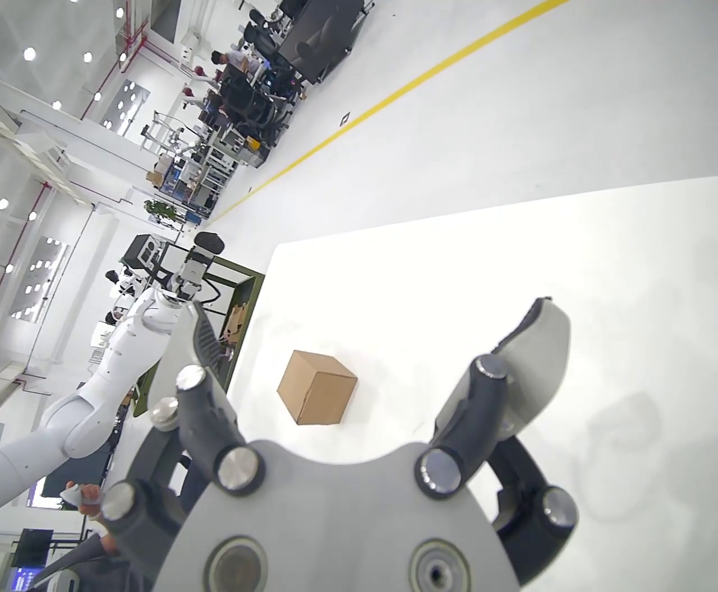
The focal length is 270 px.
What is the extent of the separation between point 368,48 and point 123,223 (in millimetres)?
6307

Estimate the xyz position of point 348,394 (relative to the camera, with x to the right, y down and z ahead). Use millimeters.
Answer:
(-2, 175, 427)

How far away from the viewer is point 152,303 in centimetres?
56.4

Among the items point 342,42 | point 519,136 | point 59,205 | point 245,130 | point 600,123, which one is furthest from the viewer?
point 59,205

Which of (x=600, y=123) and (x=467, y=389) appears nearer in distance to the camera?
(x=467, y=389)

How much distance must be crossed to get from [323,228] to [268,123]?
2362 mm

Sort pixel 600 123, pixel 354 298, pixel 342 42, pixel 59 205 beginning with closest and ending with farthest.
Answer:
pixel 354 298
pixel 600 123
pixel 342 42
pixel 59 205

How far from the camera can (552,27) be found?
103.9 centimetres

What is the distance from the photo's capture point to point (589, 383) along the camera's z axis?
0.216 metres

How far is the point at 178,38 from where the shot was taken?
4.880m

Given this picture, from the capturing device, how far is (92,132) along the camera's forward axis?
4516 millimetres

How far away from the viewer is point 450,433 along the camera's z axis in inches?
2.49

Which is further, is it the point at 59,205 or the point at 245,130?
the point at 59,205

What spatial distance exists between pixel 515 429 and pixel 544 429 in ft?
0.746

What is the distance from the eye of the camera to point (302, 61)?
100.38 inches

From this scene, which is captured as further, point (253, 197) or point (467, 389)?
point (253, 197)

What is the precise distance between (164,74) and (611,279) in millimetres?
7915

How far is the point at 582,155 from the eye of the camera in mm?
822

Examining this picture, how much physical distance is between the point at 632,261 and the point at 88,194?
27.618 ft

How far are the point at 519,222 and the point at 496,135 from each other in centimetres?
108.2

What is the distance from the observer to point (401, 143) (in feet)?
5.306

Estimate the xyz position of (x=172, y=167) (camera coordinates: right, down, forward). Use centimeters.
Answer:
(-337.5, -225.3, 495.5)

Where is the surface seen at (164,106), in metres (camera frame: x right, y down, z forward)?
(-3.965, -3.831, 5.432)
